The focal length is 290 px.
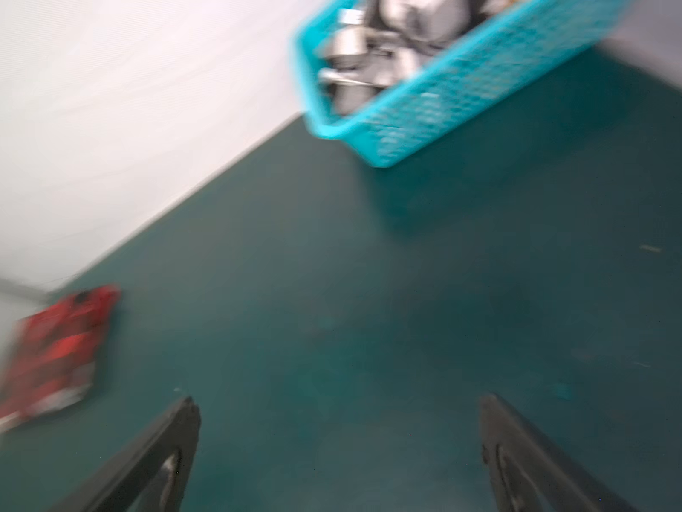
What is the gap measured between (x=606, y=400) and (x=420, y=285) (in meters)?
0.142

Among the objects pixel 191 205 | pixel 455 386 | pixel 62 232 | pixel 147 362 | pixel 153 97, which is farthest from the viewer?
pixel 62 232

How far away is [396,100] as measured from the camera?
286 millimetres

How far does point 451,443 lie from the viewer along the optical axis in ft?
0.729

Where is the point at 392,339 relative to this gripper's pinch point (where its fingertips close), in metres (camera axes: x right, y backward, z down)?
(0.052, -0.175, 0.024)

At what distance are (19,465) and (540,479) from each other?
2.328ft

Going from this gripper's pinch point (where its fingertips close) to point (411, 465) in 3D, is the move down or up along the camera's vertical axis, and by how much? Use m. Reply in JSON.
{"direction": "down", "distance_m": 0.102}

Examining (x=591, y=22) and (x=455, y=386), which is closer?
(x=455, y=386)

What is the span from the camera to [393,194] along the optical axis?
335 mm

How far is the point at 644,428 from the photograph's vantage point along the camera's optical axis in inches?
7.30

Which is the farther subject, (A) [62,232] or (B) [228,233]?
(A) [62,232]

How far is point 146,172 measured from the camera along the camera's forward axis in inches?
21.82

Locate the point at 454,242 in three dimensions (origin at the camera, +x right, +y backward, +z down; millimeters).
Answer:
(109, -282, -13)

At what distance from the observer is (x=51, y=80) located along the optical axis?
0.410 metres

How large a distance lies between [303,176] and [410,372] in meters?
0.289

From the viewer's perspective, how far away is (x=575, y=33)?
284mm

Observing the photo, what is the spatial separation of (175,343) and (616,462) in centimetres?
45.3

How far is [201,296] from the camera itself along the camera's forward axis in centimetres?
41.3

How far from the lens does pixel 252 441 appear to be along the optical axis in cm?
28.9

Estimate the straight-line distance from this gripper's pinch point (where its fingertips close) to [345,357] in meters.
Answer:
0.192

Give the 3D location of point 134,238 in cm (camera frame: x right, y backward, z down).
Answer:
(-42.9, -57.6, -3.5)

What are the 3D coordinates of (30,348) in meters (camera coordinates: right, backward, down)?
(-0.644, -0.572, 0.179)

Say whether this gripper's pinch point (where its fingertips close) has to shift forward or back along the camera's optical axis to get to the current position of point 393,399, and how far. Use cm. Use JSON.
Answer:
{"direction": "forward", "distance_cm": 15.5}

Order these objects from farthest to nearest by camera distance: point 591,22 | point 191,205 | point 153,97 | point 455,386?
point 191,205 > point 153,97 > point 591,22 > point 455,386

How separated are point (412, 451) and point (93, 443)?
439 mm

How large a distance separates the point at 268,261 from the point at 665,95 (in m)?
0.419

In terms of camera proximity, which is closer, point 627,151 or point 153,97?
point 627,151
